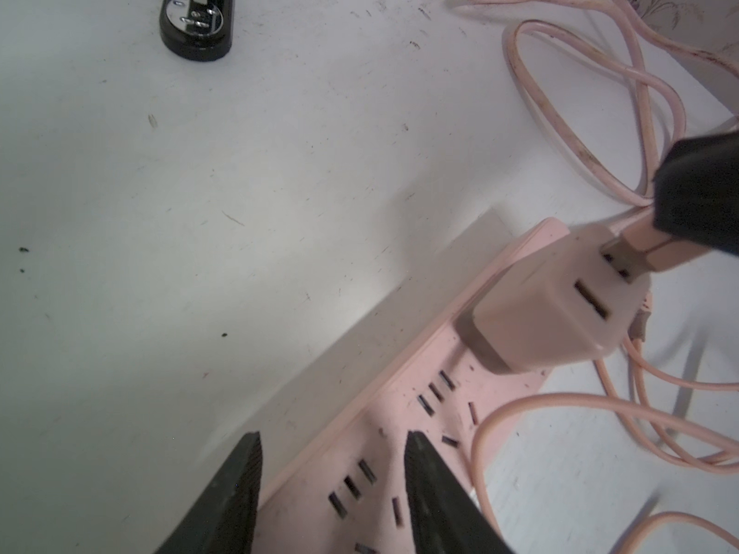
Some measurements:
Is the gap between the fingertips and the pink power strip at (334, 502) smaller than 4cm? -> yes
